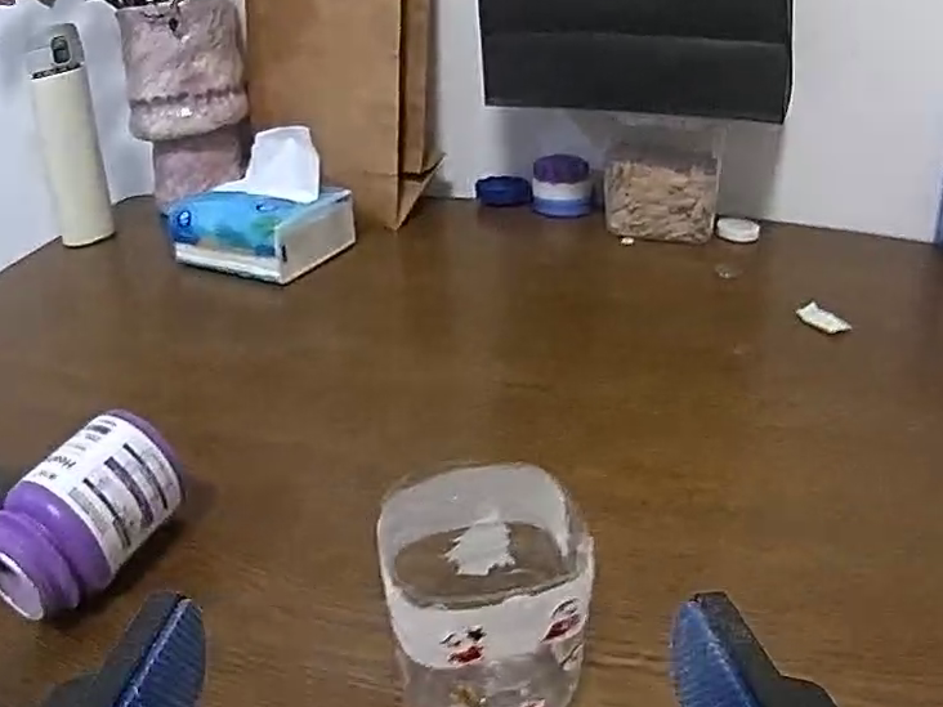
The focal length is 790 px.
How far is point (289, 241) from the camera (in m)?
0.624
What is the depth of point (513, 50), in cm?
60.8
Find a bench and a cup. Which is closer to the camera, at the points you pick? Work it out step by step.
Bench: at (772, 469), depth ≈ 39.6 cm
Cup: at (482, 612), depth ≈ 21.6 cm
Depths: 21.6 < 39.6
Answer: cup
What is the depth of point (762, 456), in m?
0.406
